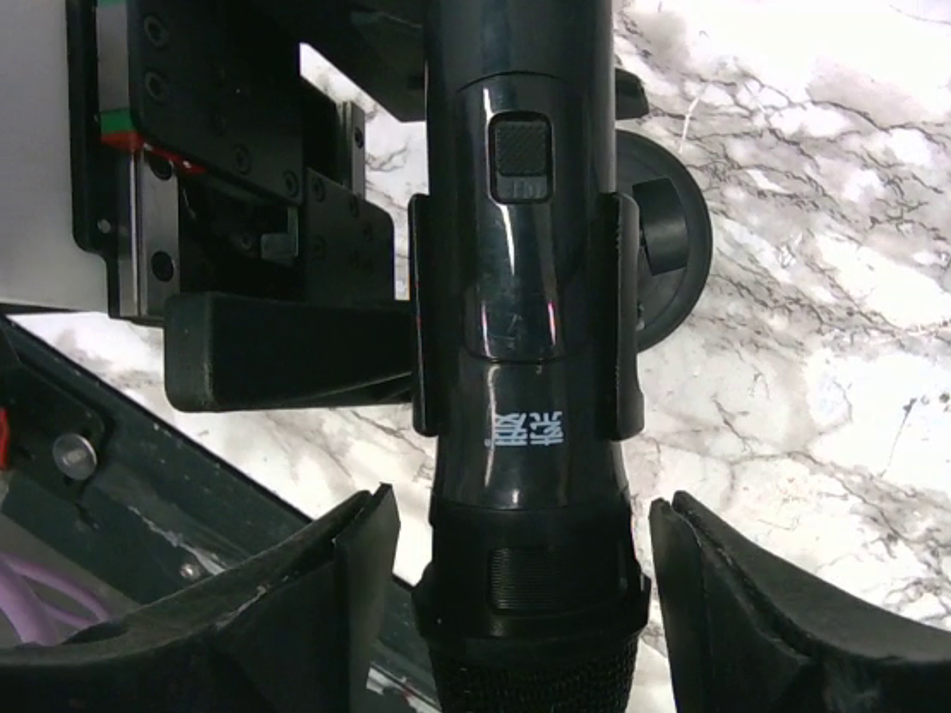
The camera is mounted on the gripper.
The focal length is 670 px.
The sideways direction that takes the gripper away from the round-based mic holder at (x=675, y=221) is left.
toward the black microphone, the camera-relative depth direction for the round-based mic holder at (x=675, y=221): closer
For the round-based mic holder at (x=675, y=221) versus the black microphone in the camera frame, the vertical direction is up.
